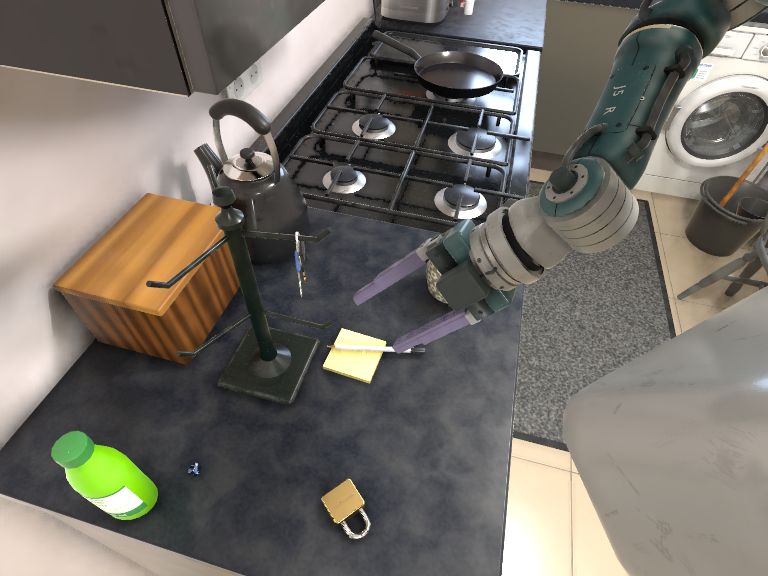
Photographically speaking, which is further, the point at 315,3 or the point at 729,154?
the point at 729,154

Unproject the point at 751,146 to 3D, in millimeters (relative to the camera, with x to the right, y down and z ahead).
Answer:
(1751, -674, 2150)

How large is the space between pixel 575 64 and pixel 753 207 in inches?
41.77

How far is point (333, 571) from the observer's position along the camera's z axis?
1.589 feet

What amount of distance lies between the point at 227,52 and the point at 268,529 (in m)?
0.478

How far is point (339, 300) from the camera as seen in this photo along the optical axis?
73.7cm

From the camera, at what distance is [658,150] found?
231.7 centimetres

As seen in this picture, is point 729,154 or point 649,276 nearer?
point 649,276

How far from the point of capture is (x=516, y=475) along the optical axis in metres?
1.457

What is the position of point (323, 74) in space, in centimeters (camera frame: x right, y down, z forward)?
(-16.6, -58.7, 124.1)

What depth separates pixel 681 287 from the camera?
2036mm

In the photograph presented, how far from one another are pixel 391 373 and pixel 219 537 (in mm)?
288

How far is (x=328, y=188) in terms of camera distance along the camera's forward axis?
2.995 feet

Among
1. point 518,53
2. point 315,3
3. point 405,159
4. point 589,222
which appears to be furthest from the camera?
point 518,53

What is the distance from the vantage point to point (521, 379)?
1.687m

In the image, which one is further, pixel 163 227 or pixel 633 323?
pixel 633 323

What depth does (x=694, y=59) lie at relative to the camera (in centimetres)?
34.5

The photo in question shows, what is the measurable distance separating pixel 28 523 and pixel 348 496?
476 mm

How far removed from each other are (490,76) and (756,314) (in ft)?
4.242

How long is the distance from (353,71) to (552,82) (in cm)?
134.3

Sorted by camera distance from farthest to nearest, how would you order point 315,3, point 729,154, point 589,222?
point 729,154 → point 315,3 → point 589,222

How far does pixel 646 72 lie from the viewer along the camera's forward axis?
0.341 m

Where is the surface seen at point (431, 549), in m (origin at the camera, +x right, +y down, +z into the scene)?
(0.053, 0.290, 0.501)
